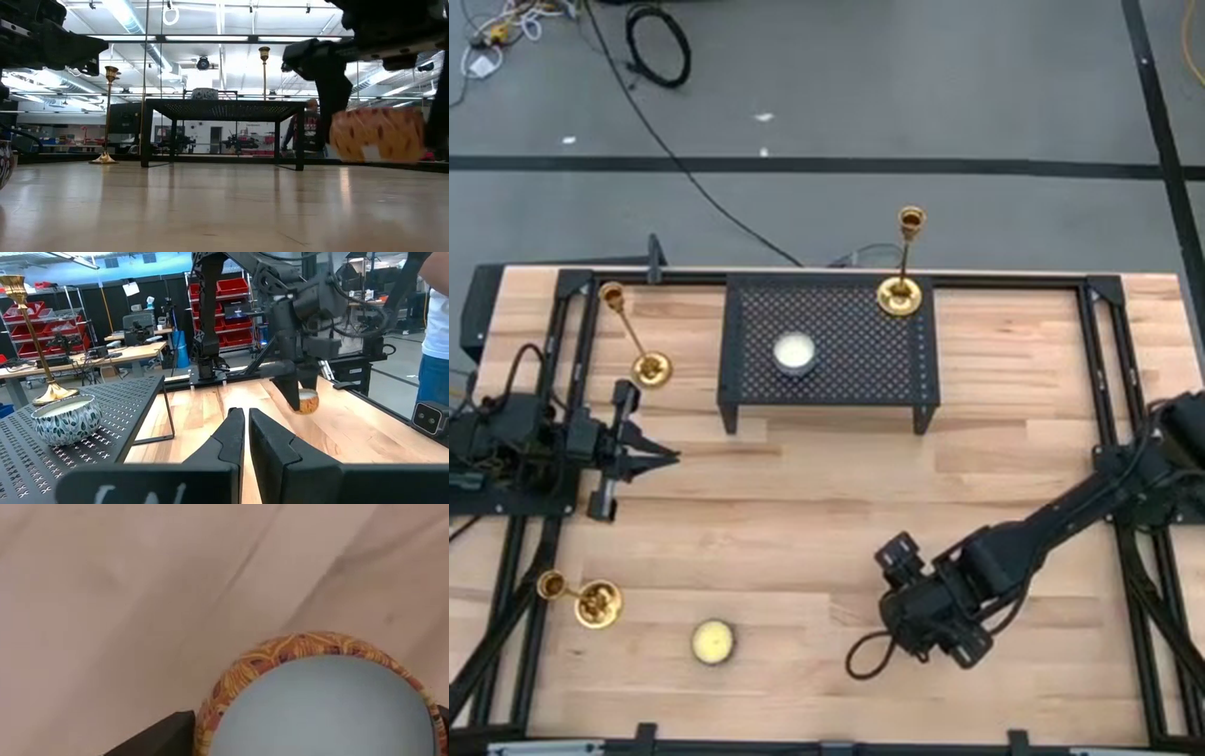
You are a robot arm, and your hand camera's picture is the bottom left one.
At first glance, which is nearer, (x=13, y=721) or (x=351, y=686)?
(x=351, y=686)

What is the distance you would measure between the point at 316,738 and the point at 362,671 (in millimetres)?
19

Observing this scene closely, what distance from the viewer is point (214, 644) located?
0.148 meters

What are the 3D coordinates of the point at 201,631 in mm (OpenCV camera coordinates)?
(-8, 1, 148)

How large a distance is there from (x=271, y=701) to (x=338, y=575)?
7.9 cm

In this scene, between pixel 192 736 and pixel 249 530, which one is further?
pixel 249 530

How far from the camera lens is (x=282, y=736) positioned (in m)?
0.085

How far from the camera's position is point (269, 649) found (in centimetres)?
8.8

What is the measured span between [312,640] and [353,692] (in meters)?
0.015

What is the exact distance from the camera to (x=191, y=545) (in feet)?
0.483

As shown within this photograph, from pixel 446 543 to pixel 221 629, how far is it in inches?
3.75

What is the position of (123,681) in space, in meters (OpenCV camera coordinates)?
(-0.037, 0.020, 0.148)

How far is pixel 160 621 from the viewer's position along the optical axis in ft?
0.485

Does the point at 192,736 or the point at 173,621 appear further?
the point at 173,621

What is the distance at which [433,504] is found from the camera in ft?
0.477

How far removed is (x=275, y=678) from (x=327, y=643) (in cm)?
1.4

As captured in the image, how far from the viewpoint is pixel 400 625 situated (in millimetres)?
146

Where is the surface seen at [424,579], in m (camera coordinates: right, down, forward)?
(0.079, -0.020, 0.146)

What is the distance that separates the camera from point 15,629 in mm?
149

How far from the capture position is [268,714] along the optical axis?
85mm
